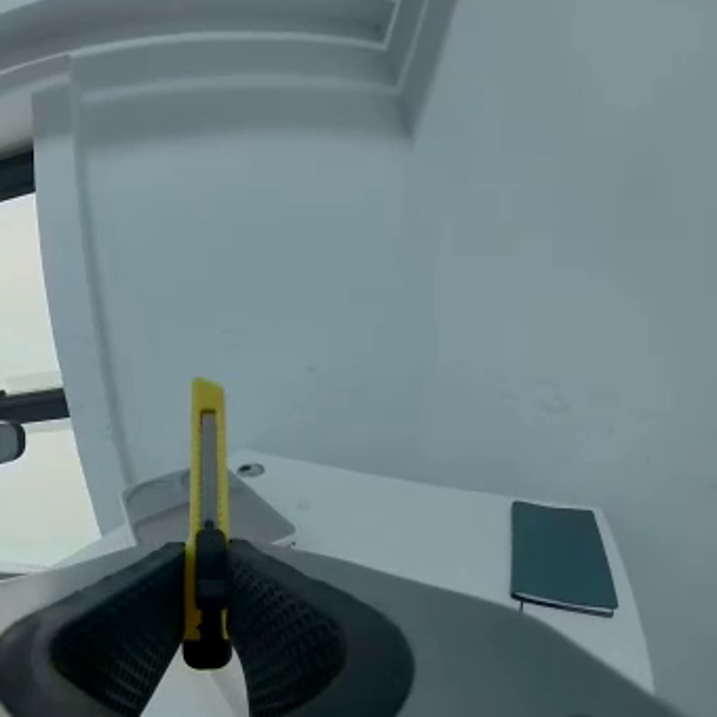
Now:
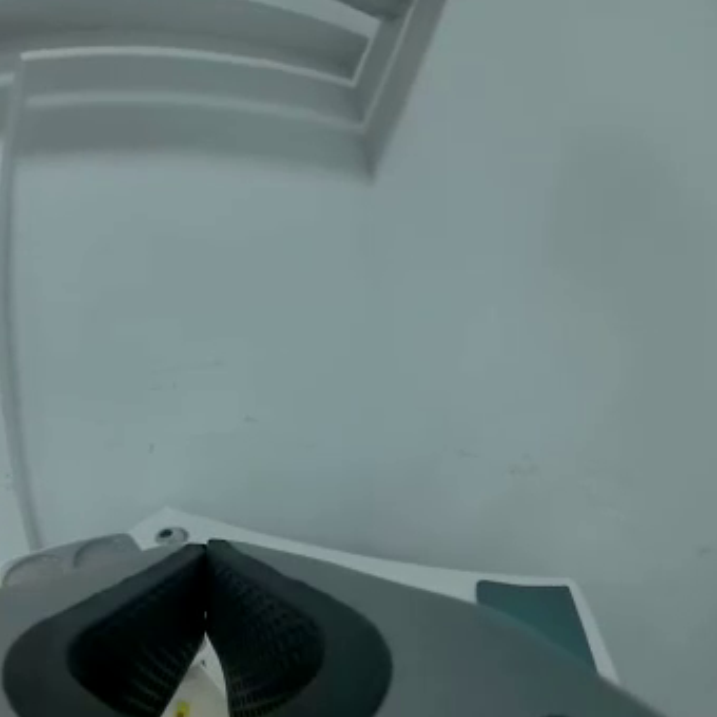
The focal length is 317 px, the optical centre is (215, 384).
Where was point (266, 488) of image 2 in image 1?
[328, 430]
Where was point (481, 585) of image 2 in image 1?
[515, 507]
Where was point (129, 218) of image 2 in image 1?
[194, 197]
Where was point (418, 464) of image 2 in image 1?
[465, 406]
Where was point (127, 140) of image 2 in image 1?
[182, 125]
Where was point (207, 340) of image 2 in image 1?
[272, 300]
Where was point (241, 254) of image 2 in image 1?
[296, 221]
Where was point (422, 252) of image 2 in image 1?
[463, 208]
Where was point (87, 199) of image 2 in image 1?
[154, 183]
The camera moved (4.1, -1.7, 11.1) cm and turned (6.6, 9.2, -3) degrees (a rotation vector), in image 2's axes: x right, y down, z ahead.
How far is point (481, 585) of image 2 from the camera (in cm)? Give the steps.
Match in image 1: (515, 507)
Lens distortion: too large to triangulate
Estimated depth ≈ 34.2 cm
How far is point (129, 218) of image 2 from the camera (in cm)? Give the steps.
Match in image 1: (194, 197)
Lens distortion: too large to triangulate
Estimated depth ≈ 64.0 cm
